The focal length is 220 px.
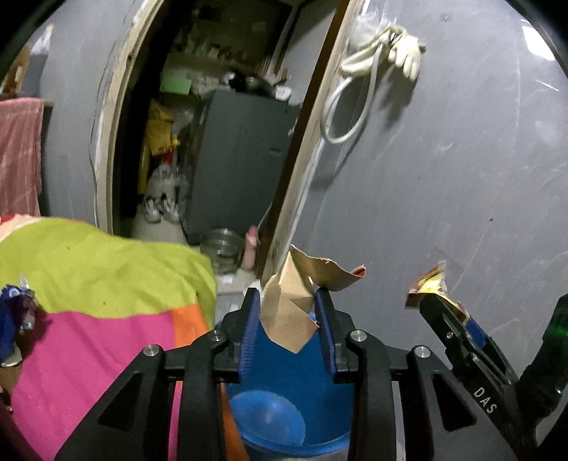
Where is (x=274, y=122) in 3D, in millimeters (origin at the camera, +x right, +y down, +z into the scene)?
(-51, -591, 989)

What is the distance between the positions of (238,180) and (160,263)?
91.0 centimetres

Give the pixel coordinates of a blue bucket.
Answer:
(284, 376)

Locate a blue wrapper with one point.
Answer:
(14, 319)

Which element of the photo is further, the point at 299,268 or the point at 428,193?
the point at 428,193

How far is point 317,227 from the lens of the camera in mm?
902

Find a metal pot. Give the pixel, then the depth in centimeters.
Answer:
[222, 245], 103.5 centimeters

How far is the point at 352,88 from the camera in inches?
24.66

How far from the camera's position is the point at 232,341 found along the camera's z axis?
7.7 centimetres

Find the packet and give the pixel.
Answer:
(426,284)

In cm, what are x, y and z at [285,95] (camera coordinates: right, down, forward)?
(0.6, -90.7, 116.2)

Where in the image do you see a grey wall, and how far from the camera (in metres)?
(444, 177), 0.439 metres

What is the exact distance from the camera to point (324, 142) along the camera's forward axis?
29.27 inches

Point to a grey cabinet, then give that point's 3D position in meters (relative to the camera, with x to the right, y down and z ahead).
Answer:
[241, 160], at (-0.213, -0.390, 1.013)

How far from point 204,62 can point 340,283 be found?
78.40 inches

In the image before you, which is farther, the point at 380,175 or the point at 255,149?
the point at 255,149

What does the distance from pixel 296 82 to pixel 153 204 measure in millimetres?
1245

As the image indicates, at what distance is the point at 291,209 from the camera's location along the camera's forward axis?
33.76 inches

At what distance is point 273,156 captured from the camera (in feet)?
3.56

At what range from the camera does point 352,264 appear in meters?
0.73

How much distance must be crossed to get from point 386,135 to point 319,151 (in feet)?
0.84

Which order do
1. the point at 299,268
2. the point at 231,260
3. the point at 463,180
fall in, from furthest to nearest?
the point at 231,260
the point at 463,180
the point at 299,268

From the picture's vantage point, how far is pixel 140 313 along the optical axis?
0.15 metres
